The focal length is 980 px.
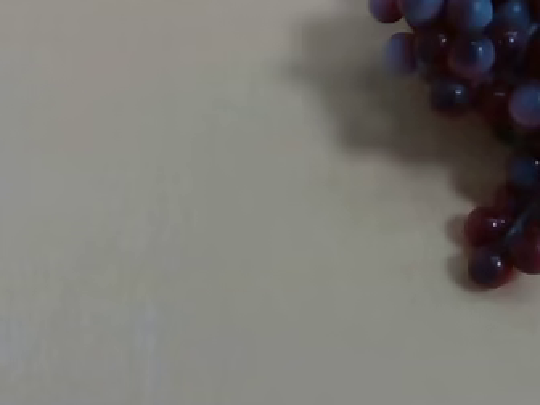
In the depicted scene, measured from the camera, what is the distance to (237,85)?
473mm

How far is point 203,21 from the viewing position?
49.7cm

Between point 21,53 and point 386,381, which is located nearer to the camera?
point 386,381

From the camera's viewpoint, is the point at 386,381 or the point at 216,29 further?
the point at 216,29

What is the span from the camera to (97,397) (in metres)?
0.382

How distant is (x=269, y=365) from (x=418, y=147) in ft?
0.427

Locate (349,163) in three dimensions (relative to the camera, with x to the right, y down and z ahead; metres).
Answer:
(0.036, -0.018, 0.447)

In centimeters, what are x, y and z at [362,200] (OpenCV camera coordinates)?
(4.1, -0.1, 43.5)

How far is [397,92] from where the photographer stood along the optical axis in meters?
0.471

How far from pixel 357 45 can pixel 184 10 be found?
0.090 m

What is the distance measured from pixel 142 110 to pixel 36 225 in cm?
7.7

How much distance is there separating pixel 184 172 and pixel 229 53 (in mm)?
75

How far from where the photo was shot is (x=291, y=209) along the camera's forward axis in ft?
1.417

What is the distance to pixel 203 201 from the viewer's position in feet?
1.426

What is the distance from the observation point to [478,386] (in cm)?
38.4

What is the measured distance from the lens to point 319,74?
0.477 metres

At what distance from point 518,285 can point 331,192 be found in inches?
3.58

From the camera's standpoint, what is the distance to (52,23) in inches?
19.51

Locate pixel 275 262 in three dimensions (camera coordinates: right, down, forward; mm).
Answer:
(2, 26, 416)

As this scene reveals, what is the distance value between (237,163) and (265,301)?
0.073 m
